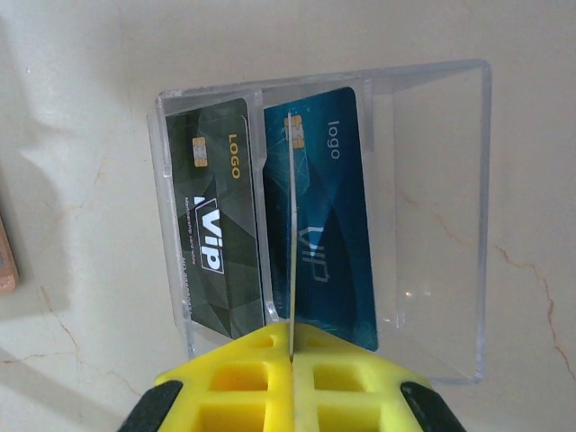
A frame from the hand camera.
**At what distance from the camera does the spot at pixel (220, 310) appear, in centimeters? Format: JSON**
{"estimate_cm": 14.1}

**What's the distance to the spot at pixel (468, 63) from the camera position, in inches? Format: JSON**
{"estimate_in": 6.2}

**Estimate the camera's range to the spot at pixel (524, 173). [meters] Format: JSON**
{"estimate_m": 0.167}

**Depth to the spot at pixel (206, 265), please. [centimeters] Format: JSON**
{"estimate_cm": 14.0}

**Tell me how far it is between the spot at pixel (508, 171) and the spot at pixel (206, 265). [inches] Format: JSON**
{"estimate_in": 5.7}

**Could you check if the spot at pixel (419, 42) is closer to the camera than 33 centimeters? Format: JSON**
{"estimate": true}

